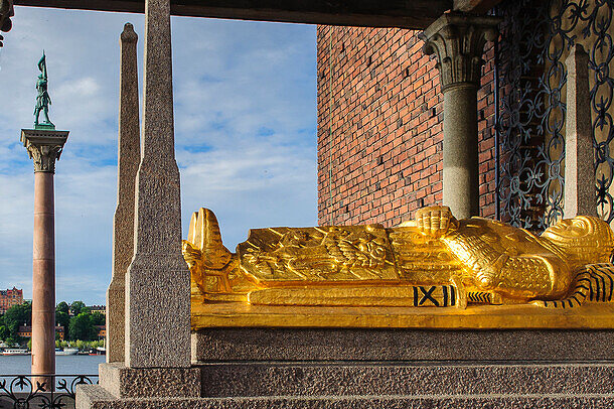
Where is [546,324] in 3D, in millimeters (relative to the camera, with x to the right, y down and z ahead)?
(906, 460, 2968)

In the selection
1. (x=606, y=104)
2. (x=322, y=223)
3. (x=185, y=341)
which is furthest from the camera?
(x=322, y=223)

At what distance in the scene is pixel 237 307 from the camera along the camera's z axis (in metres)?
2.71

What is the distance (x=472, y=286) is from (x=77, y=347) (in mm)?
17398

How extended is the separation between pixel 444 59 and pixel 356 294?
3.63 metres

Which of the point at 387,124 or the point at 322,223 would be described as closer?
the point at 387,124

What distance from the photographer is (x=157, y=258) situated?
2.44m

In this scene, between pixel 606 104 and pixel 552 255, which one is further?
pixel 606 104

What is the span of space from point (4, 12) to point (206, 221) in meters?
3.21

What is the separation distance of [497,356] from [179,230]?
4.26 feet

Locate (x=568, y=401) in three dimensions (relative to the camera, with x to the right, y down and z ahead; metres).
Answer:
(0.90, 0.68, 2.68)

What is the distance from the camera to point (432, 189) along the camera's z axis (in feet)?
21.9

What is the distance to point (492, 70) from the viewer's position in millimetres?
6344

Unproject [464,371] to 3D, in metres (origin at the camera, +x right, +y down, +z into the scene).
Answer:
(0.55, 0.59, 2.71)

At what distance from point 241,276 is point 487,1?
12.7 feet

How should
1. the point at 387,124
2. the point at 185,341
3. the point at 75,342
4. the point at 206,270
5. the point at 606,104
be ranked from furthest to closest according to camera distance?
1. the point at 75,342
2. the point at 387,124
3. the point at 606,104
4. the point at 206,270
5. the point at 185,341

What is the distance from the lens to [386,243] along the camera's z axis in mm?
3201

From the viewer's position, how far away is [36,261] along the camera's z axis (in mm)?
11045

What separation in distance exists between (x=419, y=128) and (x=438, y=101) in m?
0.41

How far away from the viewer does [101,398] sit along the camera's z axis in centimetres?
235

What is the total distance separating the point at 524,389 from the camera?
2750 mm

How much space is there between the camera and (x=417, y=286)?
2.94m
